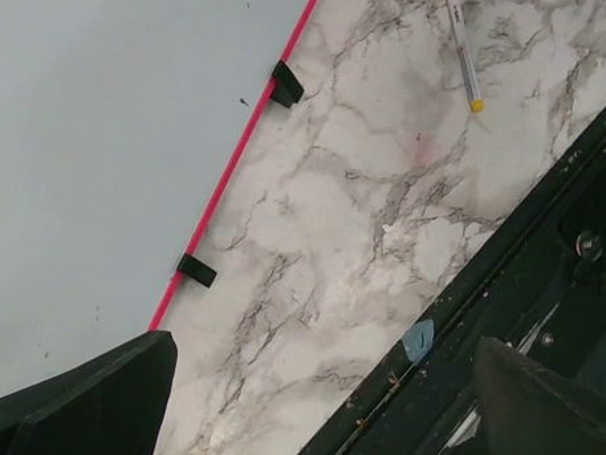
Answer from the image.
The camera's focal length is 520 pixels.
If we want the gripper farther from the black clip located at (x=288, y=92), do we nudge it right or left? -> right
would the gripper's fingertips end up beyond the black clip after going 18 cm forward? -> no
